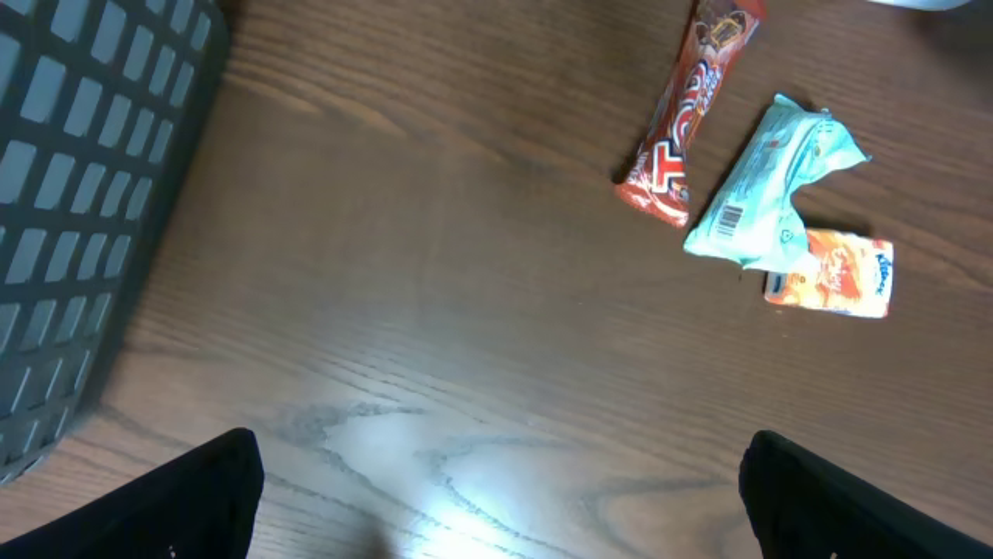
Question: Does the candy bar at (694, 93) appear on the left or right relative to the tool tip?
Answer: Right

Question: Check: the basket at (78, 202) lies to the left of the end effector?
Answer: Yes

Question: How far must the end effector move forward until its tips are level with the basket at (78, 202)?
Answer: 167 millimeters

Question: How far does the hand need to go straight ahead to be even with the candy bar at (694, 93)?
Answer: 287 millimeters

